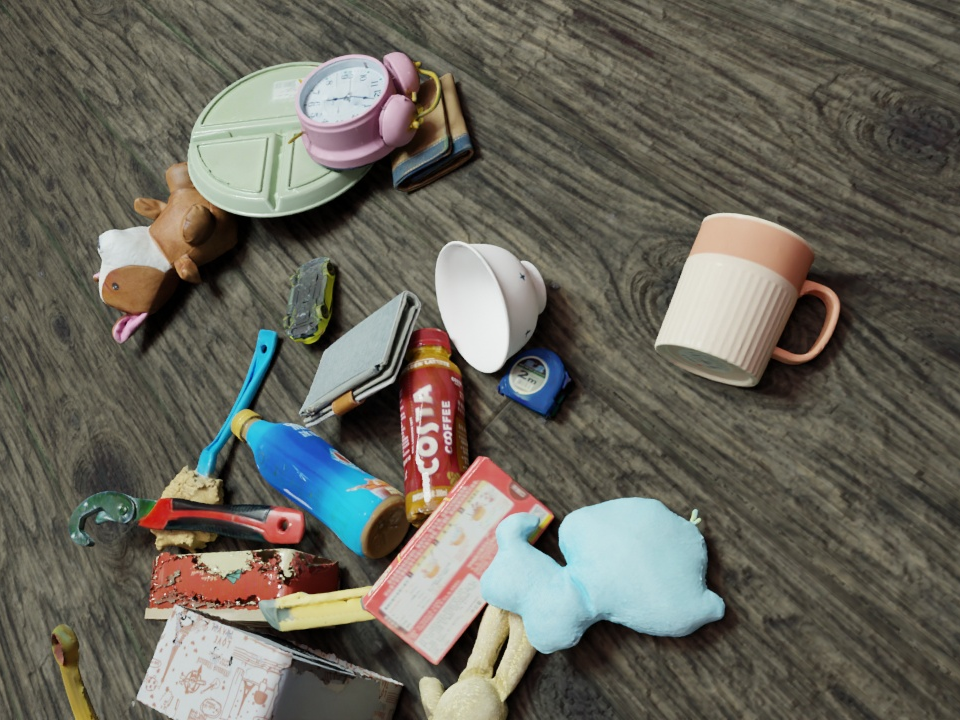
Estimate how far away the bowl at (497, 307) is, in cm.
80.1
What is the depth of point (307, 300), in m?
0.940
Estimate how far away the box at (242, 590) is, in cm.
83.2
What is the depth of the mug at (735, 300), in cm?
68.3
